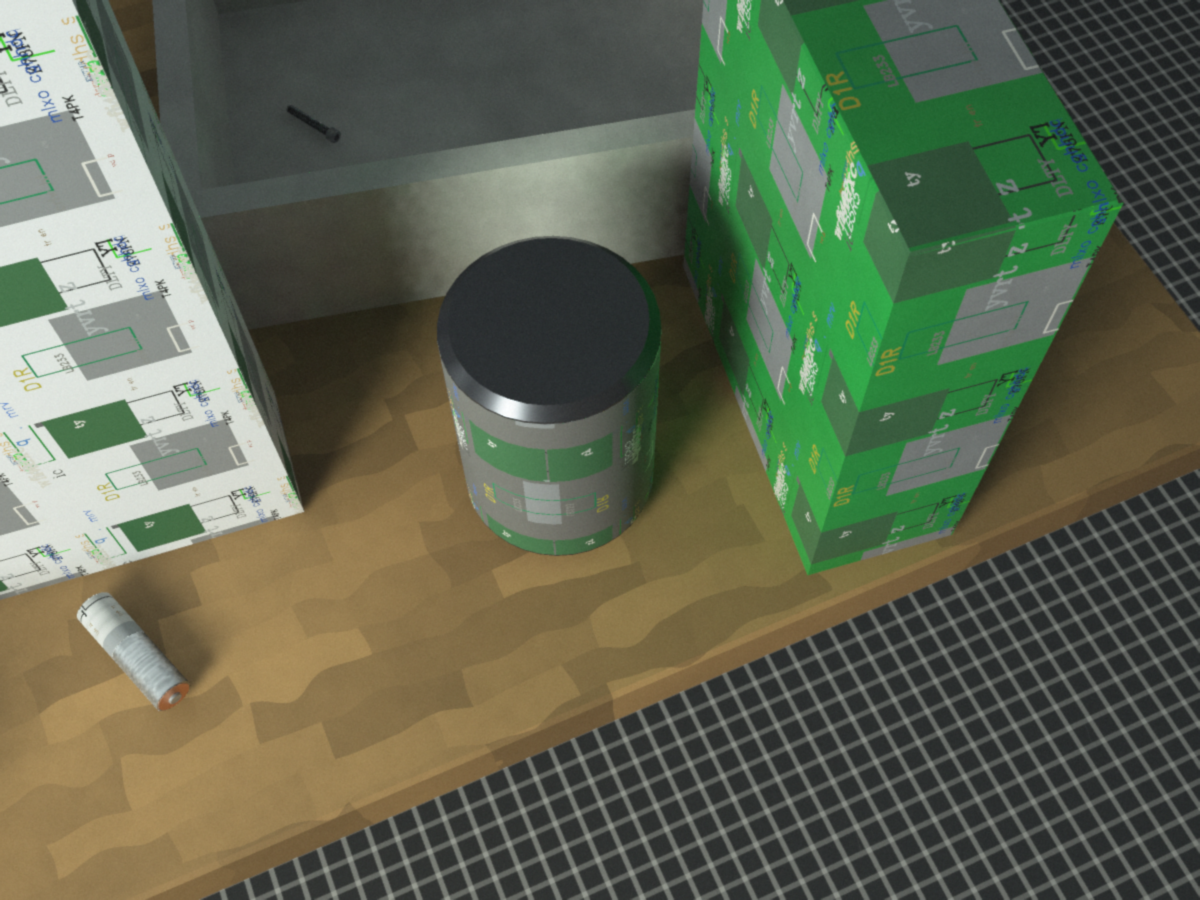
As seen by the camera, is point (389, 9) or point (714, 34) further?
point (389, 9)

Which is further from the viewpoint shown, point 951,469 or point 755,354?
point 755,354

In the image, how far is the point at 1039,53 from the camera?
1930 mm

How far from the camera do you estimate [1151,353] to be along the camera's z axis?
563 millimetres

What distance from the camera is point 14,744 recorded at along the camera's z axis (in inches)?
19.16

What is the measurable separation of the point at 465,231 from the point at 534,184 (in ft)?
0.120

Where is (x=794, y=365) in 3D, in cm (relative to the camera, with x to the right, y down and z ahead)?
(6.6, -2.9, 46.1)

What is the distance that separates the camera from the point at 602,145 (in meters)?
0.522

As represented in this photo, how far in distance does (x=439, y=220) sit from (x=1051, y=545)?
119.5cm

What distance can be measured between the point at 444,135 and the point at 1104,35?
161.2 centimetres

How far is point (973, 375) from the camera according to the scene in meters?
0.408

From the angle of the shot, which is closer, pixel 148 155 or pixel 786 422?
pixel 148 155

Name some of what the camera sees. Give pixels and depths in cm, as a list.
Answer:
- can (553, 390): 42.8 cm
- box (882, 250): 35.5 cm

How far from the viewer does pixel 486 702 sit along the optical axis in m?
0.493

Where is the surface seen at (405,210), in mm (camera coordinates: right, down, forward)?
(-76, -94, 527)

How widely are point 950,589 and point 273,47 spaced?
1.103 m

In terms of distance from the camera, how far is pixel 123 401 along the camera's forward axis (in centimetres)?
43.3

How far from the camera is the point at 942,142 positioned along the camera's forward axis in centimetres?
35.7
